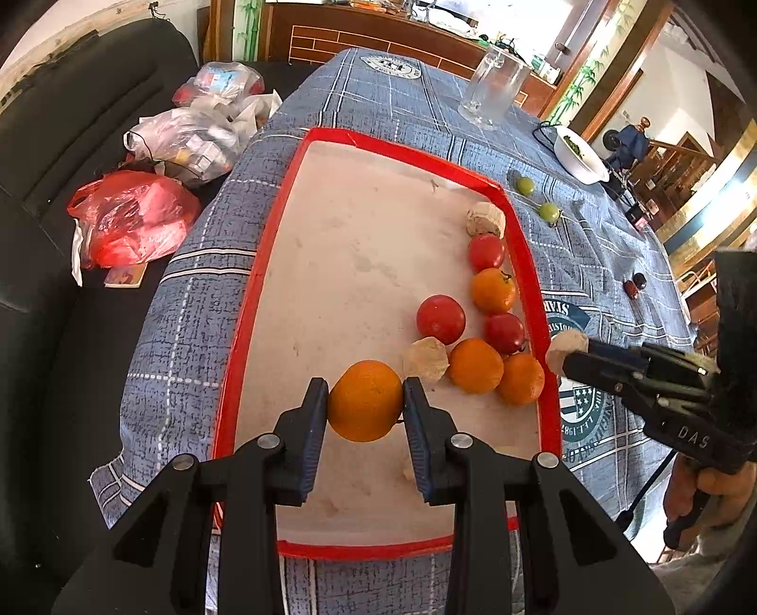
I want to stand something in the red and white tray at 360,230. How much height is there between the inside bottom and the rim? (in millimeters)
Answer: 22 mm.
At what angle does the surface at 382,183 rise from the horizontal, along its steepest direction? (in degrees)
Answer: 3 degrees.
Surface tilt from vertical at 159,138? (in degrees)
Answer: 47 degrees.
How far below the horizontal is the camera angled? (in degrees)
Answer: 59 degrees.
